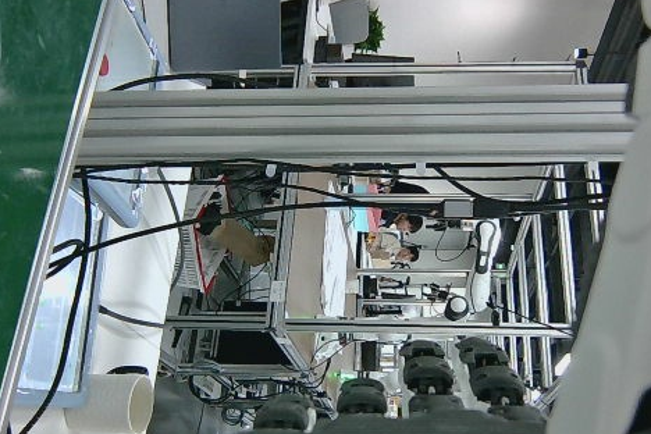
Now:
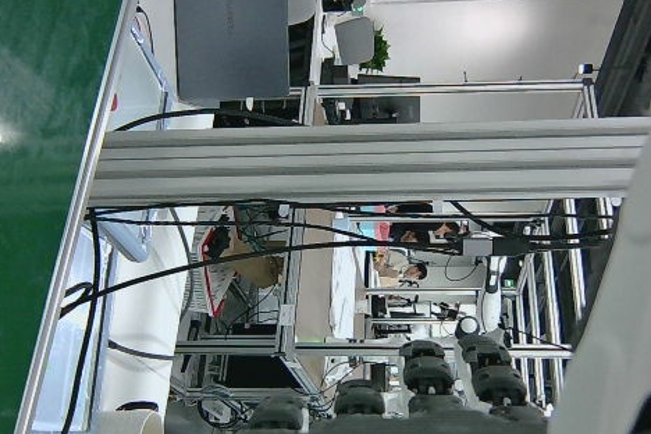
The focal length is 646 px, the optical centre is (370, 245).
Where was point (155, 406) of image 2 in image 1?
[144, 371]
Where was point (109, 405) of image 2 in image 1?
[99, 369]
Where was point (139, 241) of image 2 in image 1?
[130, 207]
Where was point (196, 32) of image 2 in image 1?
[189, 3]
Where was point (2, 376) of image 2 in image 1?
out of view
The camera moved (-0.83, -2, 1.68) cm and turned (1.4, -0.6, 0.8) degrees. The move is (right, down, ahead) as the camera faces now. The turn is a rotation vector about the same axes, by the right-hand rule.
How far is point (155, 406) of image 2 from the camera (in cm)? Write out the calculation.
In image 1: (144, 371)
Lens distortion: small
Corrected for the turn = (144, 371) rotated by (-1.4, 0.6, -0.8) degrees = (152, 390)
Disparity in y = 390 - 406 = -16 px
Pixels from centre = 390 - 245 = 145 px
Depth = (focal length × move down - pixels from centre × move ahead) / disparity = (646 × (-2) - 145 × 1.68) / (-16) = (-1292 - 243.6) / (-16) = -1535.6 / (-16) = 96.0 cm
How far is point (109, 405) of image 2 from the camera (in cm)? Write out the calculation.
In image 1: (99, 369)
Lens distortion: small
Corrected for the turn = (99, 369) rotated by (-1.4, 0.6, -0.8) degrees = (107, 389)
Disparity in y = 389 - 405 = -16 px
Pixels from centre = 389 - 245 = 144 px
Depth = (focal length × move down - pixels from centre × move ahead) / disparity = (646 × (-2) - 144 × 1.68) / (-16) = (-1292 - 241.92) / (-16) = -1533.92 / (-16) = 95.9 cm
